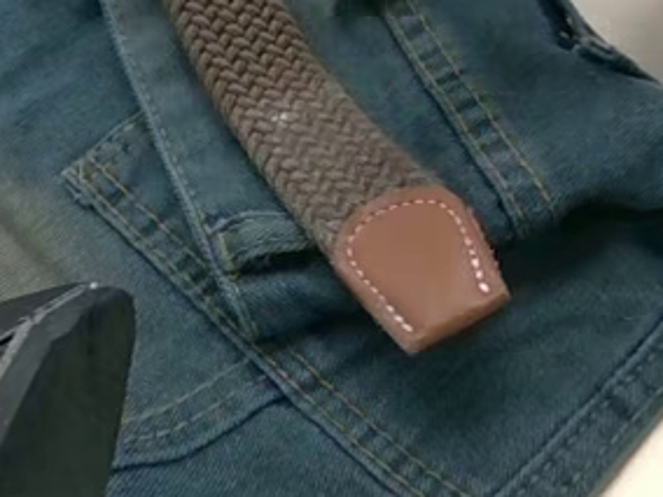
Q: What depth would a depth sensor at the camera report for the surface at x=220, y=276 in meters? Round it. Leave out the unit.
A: 0.21
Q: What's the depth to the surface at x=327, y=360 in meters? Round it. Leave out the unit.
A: 0.20
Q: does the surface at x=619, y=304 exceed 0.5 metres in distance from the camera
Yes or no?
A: no
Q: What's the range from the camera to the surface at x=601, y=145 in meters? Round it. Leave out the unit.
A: 0.22
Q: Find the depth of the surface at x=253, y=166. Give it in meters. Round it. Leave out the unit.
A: 0.22
